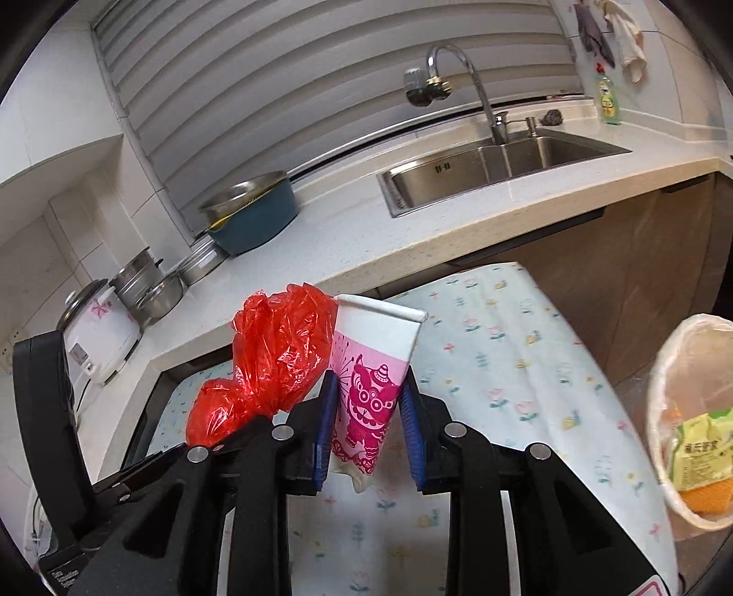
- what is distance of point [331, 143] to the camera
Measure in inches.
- 31.7 in
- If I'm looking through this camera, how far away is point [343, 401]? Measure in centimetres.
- 11.4 cm
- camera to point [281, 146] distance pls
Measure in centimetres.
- 79.3 cm
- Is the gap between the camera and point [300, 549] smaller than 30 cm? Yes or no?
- Yes
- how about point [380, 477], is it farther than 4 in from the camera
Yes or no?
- Yes
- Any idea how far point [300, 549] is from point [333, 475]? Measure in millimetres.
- 82 mm
